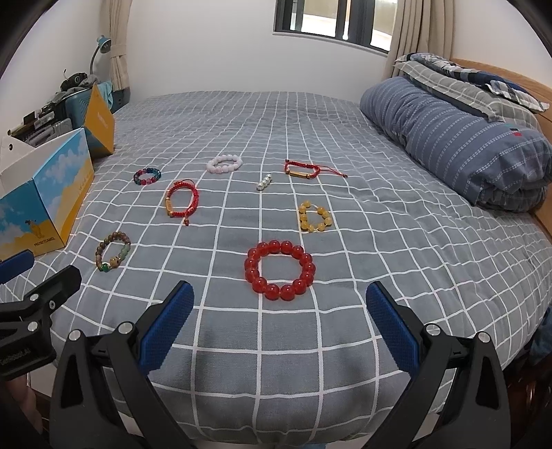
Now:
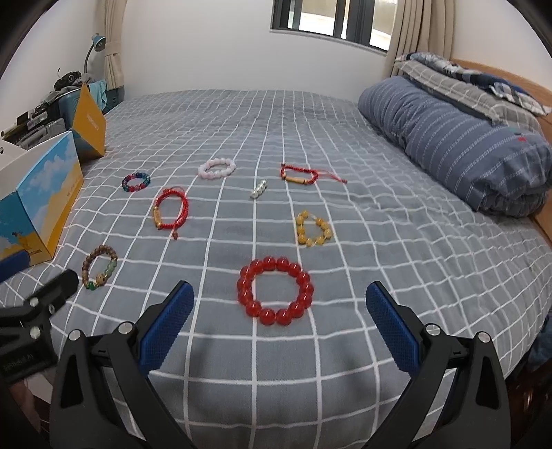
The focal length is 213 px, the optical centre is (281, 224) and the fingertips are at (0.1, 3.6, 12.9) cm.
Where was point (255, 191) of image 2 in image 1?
[261, 183]
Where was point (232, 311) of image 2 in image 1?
[240, 287]
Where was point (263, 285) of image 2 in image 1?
[269, 265]
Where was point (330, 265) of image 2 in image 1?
[330, 248]
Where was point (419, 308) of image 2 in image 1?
[415, 289]
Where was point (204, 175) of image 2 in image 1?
[212, 170]
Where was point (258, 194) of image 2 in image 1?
[264, 186]
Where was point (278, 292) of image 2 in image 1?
[283, 271]
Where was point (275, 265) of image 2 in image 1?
[279, 248]
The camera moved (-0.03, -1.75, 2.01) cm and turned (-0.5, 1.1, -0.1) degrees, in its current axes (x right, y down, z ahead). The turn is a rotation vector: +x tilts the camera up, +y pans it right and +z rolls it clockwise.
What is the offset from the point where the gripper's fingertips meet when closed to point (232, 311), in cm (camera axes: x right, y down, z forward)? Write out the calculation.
Same point in image 1: (240, 287)
Lens distortion: too large to triangulate
Estimated depth ≈ 16.7 cm
Right of the camera ≈ -4.2 cm
Down from the camera ≈ 7.4 cm
From the fingertips = (right, down, depth) - fingertips = (-4.2, 7.4, 16.7) - (0.1, 3.6, 12.9) = (-4.3, 3.8, 3.8) cm
Would the fingertips close on that exact spot? no
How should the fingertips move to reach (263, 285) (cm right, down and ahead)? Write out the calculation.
Same point in image 1: (269, 265)
Lens distortion: small
With the camera's turn undone = (269, 265) rotated by (0.5, -1.1, 0.1) degrees = (265, 263)
Disparity in y = 263 - 285 = -22 px
Pixels from centre = 263 - 224 = 39 px
Depth = (focal length * move down - pixels from centre * move ahead) / disparity = (213 * (-1.75) - 39 * 2.01) / (-22) = (-372.75 - 78.39) / (-22) = -451.14 / (-22) = 20.5 cm
Right of the camera ≈ -1.8 cm
Down from the camera ≈ 6.1 cm
From the fingertips = (right, down, depth) - fingertips = (-1.8, 6.1, 20.5) - (0.1, 3.6, 12.9) = (-1.9, 2.5, 7.6) cm
Would the fingertips close on that exact spot? no
